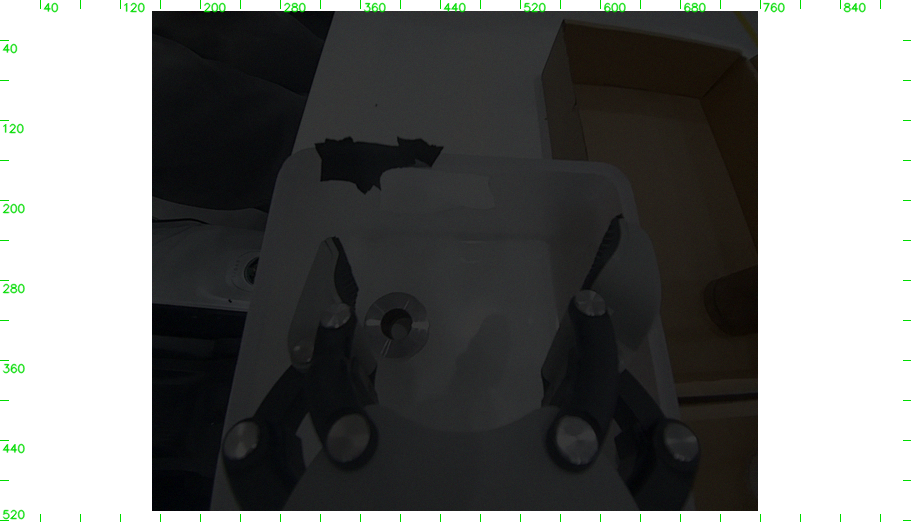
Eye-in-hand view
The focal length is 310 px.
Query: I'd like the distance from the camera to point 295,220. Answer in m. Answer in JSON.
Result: {"value_m": 0.168}
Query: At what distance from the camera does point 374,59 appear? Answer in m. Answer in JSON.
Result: {"value_m": 0.317}
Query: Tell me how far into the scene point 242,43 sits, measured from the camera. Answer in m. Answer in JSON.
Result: {"value_m": 0.399}
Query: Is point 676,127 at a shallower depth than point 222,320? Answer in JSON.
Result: {"value": true}
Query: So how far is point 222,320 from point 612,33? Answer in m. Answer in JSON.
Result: {"value_m": 0.638}
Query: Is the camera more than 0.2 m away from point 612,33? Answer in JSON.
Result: {"value": true}
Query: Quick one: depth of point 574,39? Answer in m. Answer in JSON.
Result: {"value_m": 0.267}
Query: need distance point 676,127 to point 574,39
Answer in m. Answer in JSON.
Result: {"value_m": 0.155}
